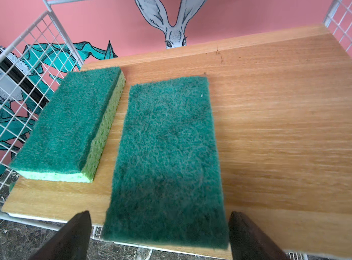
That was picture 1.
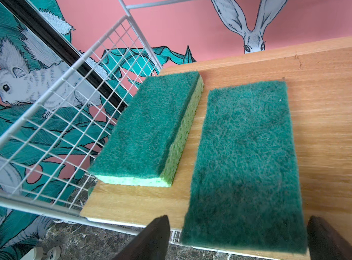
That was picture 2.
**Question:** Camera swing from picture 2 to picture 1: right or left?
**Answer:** Right

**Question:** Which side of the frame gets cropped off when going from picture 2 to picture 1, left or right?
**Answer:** Left

